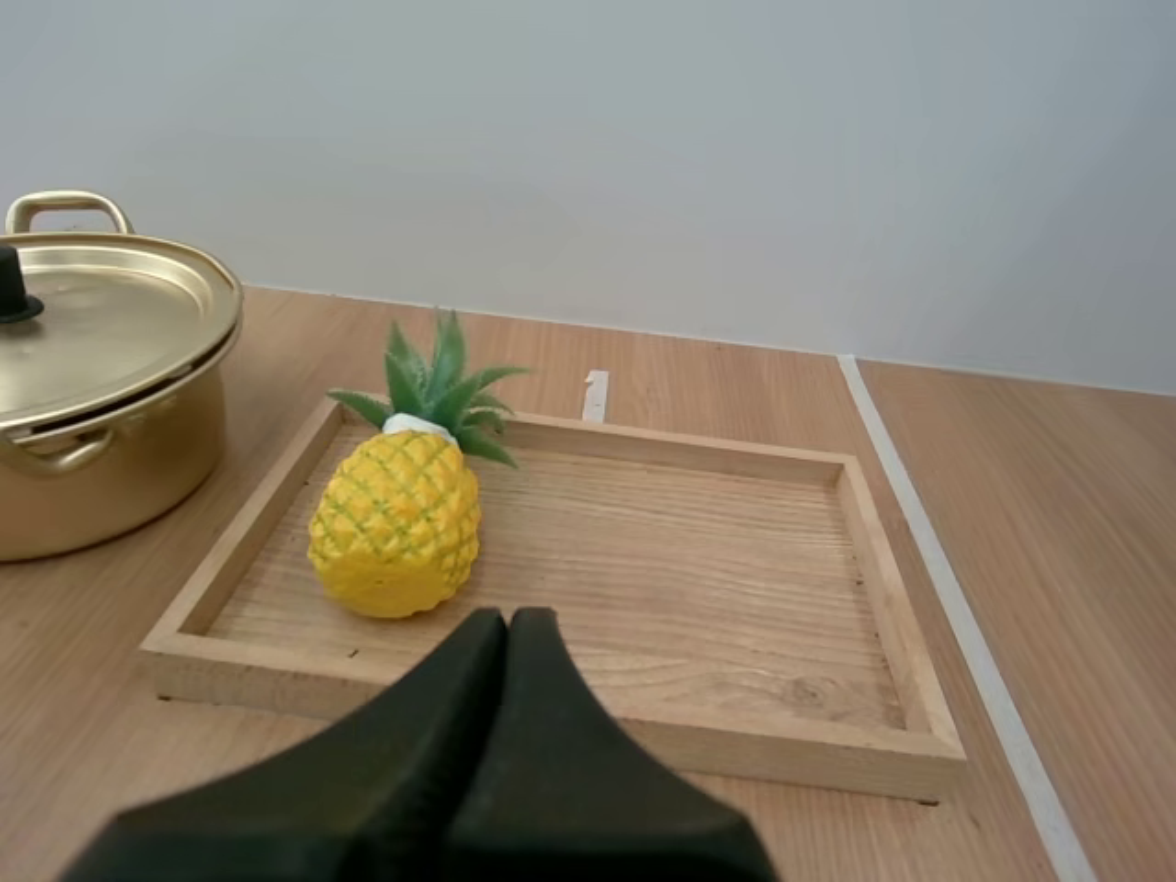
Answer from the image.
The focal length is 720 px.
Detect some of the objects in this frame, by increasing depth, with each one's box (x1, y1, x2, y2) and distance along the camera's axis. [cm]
- yellow toy pineapple: [309, 312, 526, 617], 22.4 cm
- gold metal pot: [0, 191, 241, 560], 27.0 cm
- wooden tray: [141, 402, 965, 801], 27.8 cm

